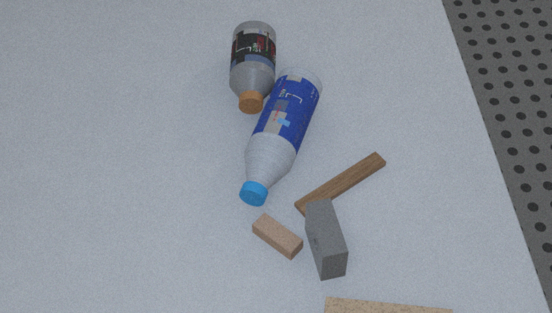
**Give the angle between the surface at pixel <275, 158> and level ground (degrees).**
37

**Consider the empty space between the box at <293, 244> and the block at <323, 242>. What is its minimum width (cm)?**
0.8

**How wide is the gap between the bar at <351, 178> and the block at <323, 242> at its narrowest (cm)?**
1.4

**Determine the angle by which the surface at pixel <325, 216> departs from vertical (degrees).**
90

